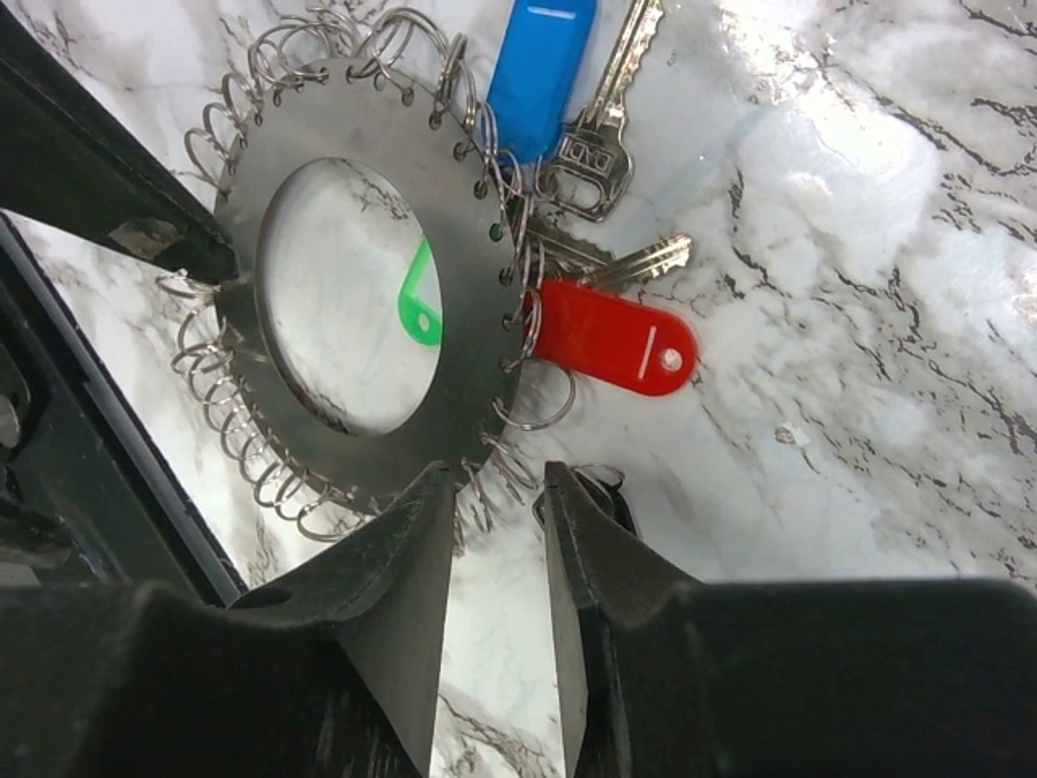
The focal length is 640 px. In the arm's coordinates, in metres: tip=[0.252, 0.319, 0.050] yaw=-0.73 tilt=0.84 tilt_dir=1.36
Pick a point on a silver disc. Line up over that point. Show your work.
Silver disc: at (341, 117)
Spot straight below the gripper: (563, 443)
Error right in the image ≈ -0.065 m
Error up in the image ≈ 0.094 m
Image right, in the arm's axes = (cos(yaw), sin(yaw)) = (cos(-0.73), sin(-0.73)) = (0.745, -0.667)
Image up, in the arm's axes = (-sin(yaw), cos(yaw)) = (0.667, 0.745)
Move = error right * image right + error up * image up = -0.065 * (0.745, -0.667) + 0.094 * (0.667, 0.745) = (0.014, 0.113) m
Target = tip + move = (0.252, 0.319) + (0.014, 0.113) = (0.266, 0.432) m
Distance to move = sqrt(0.014^2 + 0.113^2) = 0.114 m
Already lined up (within 0.02 m)? 0.114 >= 0.02, so no
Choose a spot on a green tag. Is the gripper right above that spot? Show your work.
Green tag: at (418, 320)
Spot straight below the gripper: (563, 443)
Error right in the image ≈ -0.047 m
Error up in the image ≈ 0.034 m
Image right, in the arm's axes = (cos(yaw), sin(yaw)) = (cos(-0.73), sin(-0.73)) = (0.745, -0.667)
Image up, in the arm's axes = (-sin(yaw), cos(yaw)) = (0.667, 0.745)
Move = error right * image right + error up * image up = -0.047 * (0.745, -0.667) + 0.034 * (0.667, 0.745) = (-0.012, 0.057) m
Target = tip + move = (0.252, 0.319) + (-0.012, 0.057) = (0.240, 0.376) m
Distance to move = sqrt((-0.012)^2 + 0.057^2) = 0.058 m
Lined up (within 0.02 m)? 0.058 >= 0.02, so no
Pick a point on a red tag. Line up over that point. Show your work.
Red tag: at (635, 347)
Spot straight below the gripper: (563, 443)
Error right in the image ≈ 0.022 m
Error up in the image ≈ 0.028 m
Image right, in the arm's axes = (cos(yaw), sin(yaw)) = (cos(-0.73), sin(-0.73)) = (0.745, -0.667)
Image up, in the arm's axes = (-sin(yaw), cos(yaw)) = (0.667, 0.745)
Move = error right * image right + error up * image up = 0.022 * (0.745, -0.667) + 0.028 * (0.667, 0.745) = (0.035, 0.006) m
Target = tip + move = (0.252, 0.319) + (0.035, 0.006) = (0.287, 0.325) m
Distance to move = sqrt(0.035^2 + 0.006^2) = 0.036 m
Already lined up (within 0.02 m)? 0.036 >= 0.02, so no
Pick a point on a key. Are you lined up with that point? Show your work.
Key: at (642, 266)
Spot straight below the gripper: (563, 443)
Error right in the image ≈ 0.024 m
Error up in the image ≈ 0.048 m
Image right, in the arm's axes = (cos(yaw), sin(yaw)) = (cos(-0.73), sin(-0.73)) = (0.745, -0.667)
Image up, in the arm's axes = (-sin(yaw), cos(yaw)) = (0.667, 0.745)
Move = error right * image right + error up * image up = 0.024 * (0.745, -0.667) + 0.048 * (0.667, 0.745) = (0.050, 0.020) m
Target = tip + move = (0.252, 0.319) + (0.050, 0.020) = (0.302, 0.339) m
Distance to move = sqrt(0.050^2 + 0.020^2) = 0.054 m
Lined up (within 0.02 m)? 0.054 >= 0.02, so no
